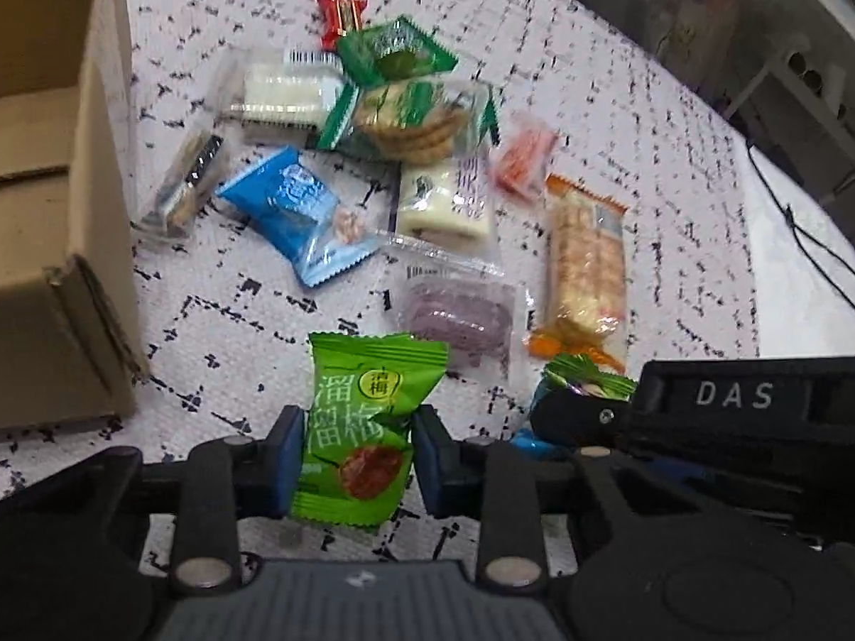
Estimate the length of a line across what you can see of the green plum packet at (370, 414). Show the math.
Real size: about 5.5 cm
Opposite edges: (358, 526), (380, 335)
Apparent size = sqrt((380 - 358)^2 + (526 - 335)^2) = 192 px
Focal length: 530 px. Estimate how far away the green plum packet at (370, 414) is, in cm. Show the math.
Distance = focal length * real size / apparent size = 530 * 5.5 / 192 = 15.2 cm
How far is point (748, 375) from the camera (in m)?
0.084
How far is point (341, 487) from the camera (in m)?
0.136
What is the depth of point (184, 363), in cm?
18.5
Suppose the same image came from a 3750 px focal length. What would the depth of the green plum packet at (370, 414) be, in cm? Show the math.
Distance = focal length * real size / apparent size = 3750 * 5.5 / 192 = 107.4 cm
